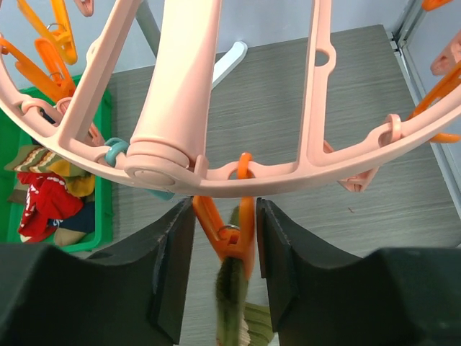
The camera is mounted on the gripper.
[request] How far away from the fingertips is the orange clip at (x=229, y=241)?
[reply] About 1.9 centimetres.
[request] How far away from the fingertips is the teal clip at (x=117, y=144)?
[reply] About 6.2 centimetres.
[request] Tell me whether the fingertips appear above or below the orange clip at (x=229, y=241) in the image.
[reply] Above.
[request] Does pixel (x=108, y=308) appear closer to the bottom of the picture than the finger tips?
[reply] Yes.
